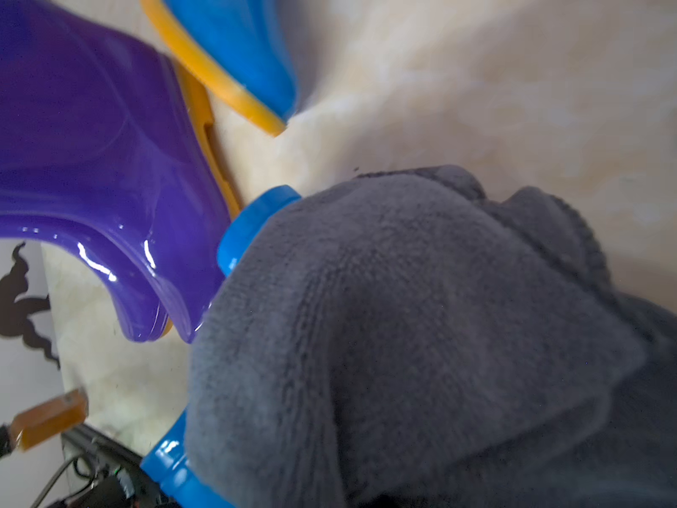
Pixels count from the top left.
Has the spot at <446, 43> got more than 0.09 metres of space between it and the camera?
Yes

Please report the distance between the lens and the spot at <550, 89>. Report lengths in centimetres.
13.7 centimetres.

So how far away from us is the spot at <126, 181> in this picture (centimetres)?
Estimated at 19.5 centimetres.

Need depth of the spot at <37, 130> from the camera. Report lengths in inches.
Roughly 6.1 inches.

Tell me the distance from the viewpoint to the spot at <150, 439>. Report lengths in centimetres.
Somewhere near 38.1 centimetres.

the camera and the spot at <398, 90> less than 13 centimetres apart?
No

